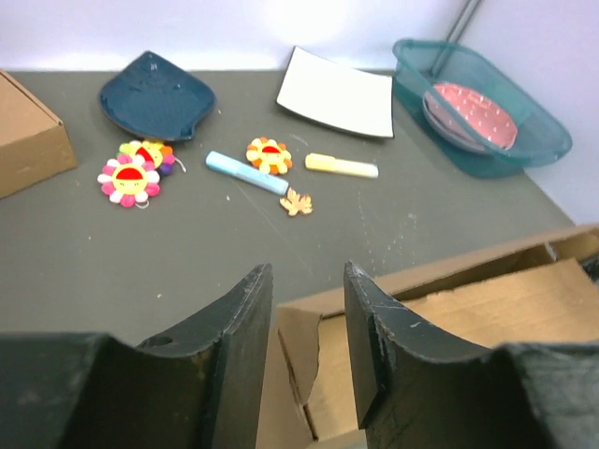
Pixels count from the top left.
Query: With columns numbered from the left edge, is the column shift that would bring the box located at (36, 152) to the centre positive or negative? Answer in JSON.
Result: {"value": "positive"}
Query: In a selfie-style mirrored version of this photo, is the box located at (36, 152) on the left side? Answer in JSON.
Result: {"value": "no"}
